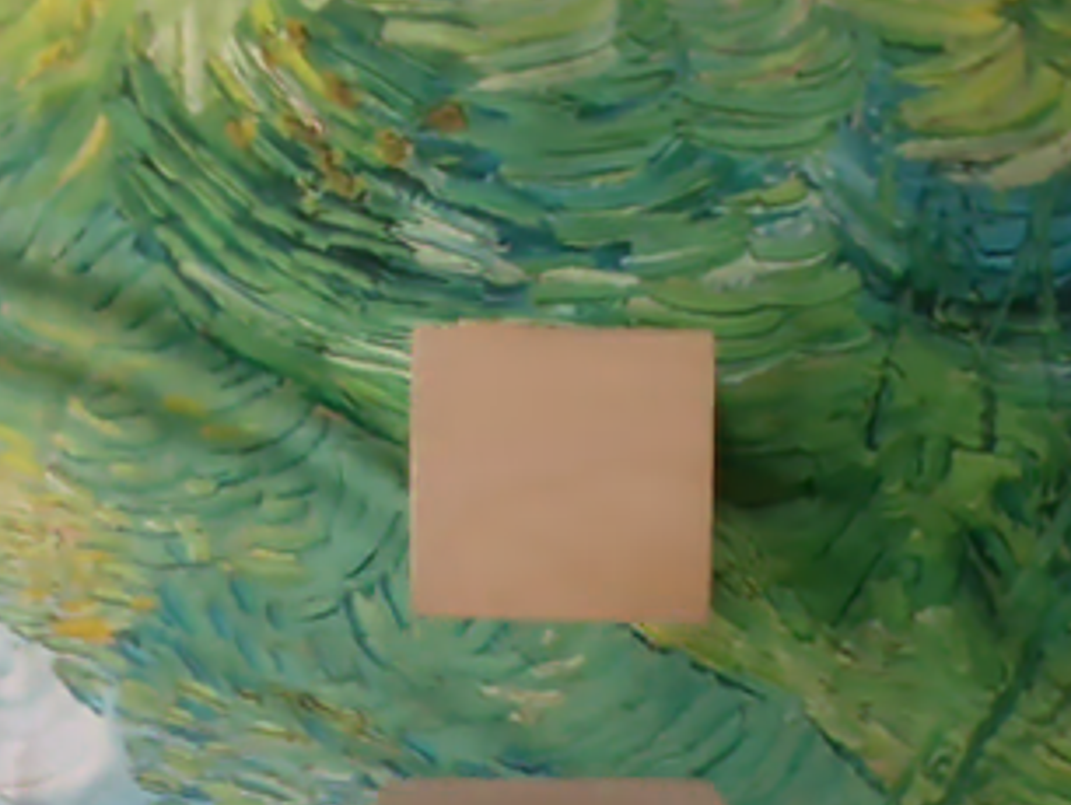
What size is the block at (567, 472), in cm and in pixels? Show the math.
Physical size ~ 6.0 cm
Opposite edges: (411, 472), (712, 472)
Size in pixels = 712 - 411 = 301 px
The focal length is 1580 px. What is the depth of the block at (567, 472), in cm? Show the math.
Depth = focal length * physical size / size in pixels = 1580 * 6.0 / 301 = 31.5 cm
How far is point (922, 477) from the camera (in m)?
0.543
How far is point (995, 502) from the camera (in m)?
0.542
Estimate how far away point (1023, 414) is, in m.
0.540
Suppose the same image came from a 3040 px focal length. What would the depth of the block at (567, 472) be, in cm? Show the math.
Depth = focal length * physical size / size in pixels = 3040 * 6.0 / 301 = 60.6 cm
